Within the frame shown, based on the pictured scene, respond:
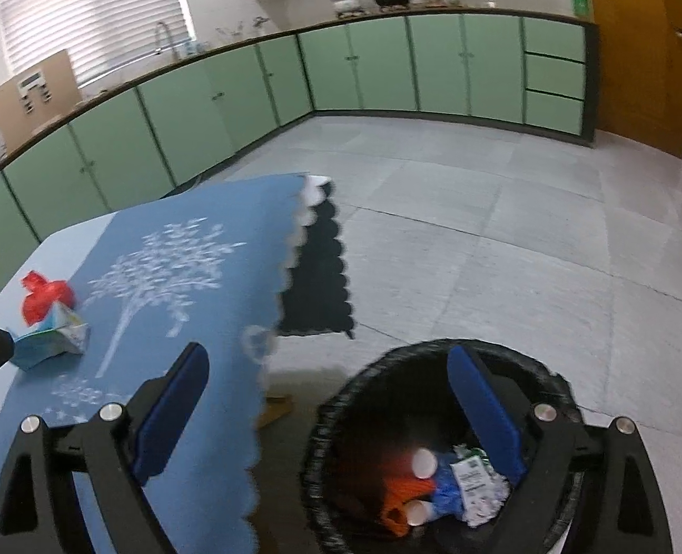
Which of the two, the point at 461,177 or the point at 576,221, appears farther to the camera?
the point at 461,177

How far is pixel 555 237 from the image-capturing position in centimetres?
93.3

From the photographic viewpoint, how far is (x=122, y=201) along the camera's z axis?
1.450 m

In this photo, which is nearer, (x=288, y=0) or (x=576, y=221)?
(x=576, y=221)

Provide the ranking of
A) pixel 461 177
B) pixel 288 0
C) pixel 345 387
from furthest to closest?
pixel 288 0 > pixel 461 177 > pixel 345 387

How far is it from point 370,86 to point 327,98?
42.0 centimetres

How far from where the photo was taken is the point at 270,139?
7.087 ft

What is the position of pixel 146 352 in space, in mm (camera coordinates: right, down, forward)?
(-153, 62, 217)

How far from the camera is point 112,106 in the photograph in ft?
3.909

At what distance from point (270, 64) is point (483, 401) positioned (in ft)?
8.061

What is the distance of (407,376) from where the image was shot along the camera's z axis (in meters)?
0.423

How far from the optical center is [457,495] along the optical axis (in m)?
0.416

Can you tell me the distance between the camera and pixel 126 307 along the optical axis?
26.1 centimetres

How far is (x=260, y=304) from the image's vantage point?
0.255 meters

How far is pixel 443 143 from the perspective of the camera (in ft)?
5.266

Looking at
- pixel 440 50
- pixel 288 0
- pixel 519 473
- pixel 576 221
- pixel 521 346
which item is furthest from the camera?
pixel 288 0

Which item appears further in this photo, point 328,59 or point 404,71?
point 328,59

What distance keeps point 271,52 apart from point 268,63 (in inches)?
3.89

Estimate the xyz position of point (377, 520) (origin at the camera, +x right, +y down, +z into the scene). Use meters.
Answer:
(0.060, 0.375, 0.391)

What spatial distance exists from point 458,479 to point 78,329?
56.5 centimetres

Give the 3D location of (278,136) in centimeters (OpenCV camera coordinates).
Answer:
(-46.0, -103.9, 219.3)

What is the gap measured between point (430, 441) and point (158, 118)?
1908 mm

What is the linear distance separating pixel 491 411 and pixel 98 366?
287 millimetres
